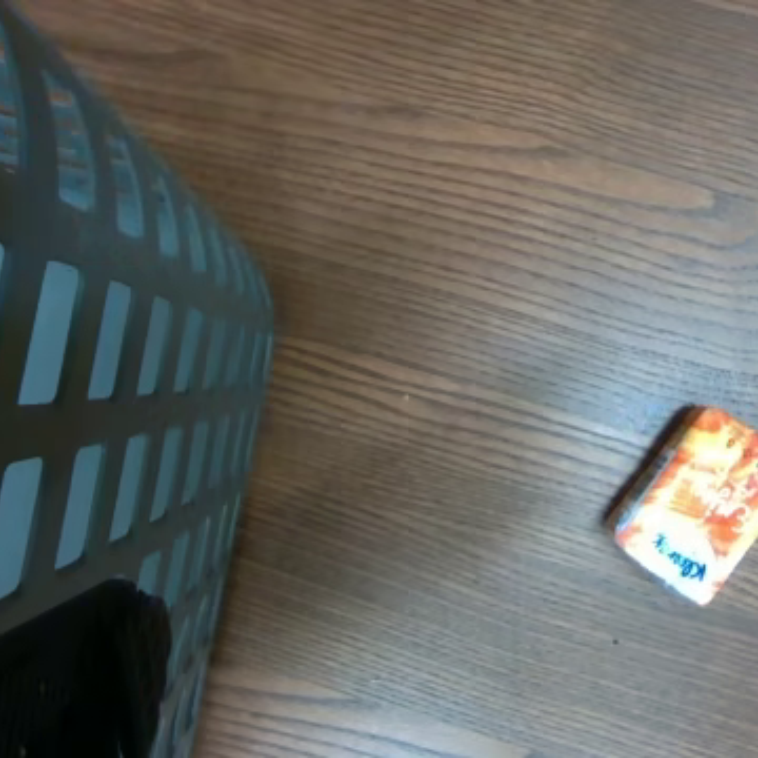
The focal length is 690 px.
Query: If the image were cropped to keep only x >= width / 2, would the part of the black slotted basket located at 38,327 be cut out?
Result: yes
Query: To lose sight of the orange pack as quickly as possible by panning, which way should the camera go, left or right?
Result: left
